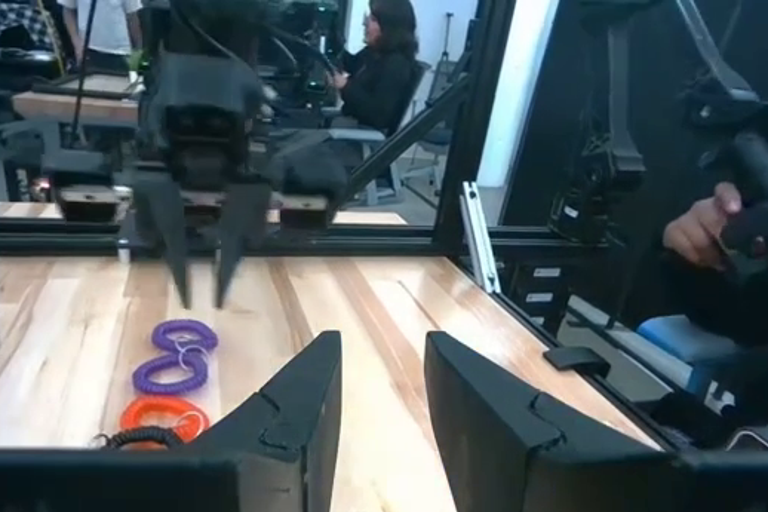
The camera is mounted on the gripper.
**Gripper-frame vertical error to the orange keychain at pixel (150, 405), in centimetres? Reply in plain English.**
The up/down move of the end effector in its own frame that lines it up with the orange keychain at pixel (150, 405) is 14.9 centimetres down.

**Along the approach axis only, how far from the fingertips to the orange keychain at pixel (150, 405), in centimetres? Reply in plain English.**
Ignoring sideways offset, the orange keychain at pixel (150, 405) is ahead of the fingertips along the gripper's axis by 18.8 centimetres.

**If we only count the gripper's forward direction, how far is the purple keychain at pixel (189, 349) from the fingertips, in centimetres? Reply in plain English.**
The axial distance from the jaws to the purple keychain at pixel (189, 349) is 26.1 centimetres.

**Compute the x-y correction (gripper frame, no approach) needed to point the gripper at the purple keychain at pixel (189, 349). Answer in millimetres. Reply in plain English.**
The alignment correction needed for the purple keychain at pixel (189, 349) in the gripper frame is 141 millimetres left and 144 millimetres down.

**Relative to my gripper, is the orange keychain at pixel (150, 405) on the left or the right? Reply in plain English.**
Relative to the end effector, the orange keychain at pixel (150, 405) falls on the left.

